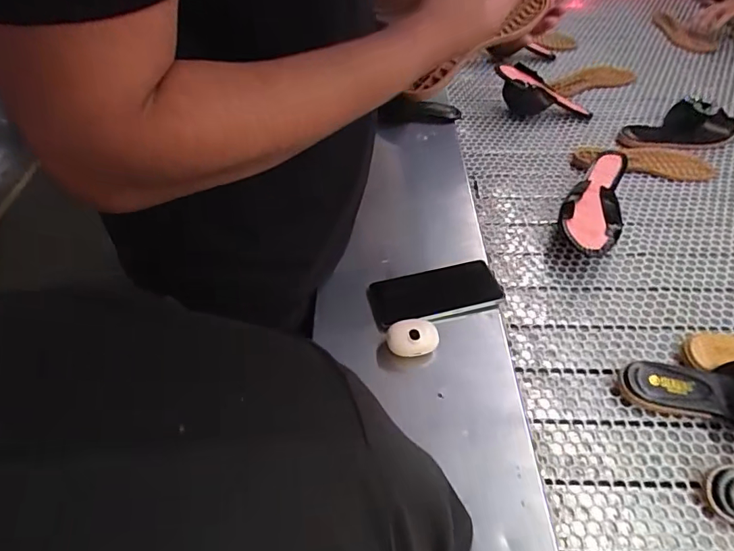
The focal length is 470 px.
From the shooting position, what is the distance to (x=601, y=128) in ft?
3.022

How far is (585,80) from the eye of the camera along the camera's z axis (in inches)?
40.20

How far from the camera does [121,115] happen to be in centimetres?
26.0

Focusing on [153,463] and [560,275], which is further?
[560,275]

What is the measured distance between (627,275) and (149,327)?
2.145 ft

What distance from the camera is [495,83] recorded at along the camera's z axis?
3.448ft

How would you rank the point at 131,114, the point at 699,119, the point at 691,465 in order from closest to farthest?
1. the point at 131,114
2. the point at 691,465
3. the point at 699,119

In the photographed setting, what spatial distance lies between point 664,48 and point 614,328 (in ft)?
2.969

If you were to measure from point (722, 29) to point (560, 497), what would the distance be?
1.210 m

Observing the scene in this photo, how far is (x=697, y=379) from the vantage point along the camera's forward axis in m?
0.536

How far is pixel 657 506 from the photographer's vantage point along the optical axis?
18.47 inches

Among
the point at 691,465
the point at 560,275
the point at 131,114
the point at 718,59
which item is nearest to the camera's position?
the point at 131,114

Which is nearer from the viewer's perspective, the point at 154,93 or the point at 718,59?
the point at 154,93

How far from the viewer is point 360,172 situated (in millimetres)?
534

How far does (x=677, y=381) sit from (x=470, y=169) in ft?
1.526

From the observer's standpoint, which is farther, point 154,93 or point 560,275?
point 560,275

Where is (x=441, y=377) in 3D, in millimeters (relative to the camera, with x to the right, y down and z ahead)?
(86, 117, 542)

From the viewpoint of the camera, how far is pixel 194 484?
23.7cm

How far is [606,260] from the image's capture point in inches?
27.17

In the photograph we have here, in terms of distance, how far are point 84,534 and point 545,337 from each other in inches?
20.80

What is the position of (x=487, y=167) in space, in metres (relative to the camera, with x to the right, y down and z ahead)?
(0.216, -0.194, 0.849)

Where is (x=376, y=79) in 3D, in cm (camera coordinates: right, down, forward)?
(0.7, -14.6, 35.1)

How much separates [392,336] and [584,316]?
26.5cm
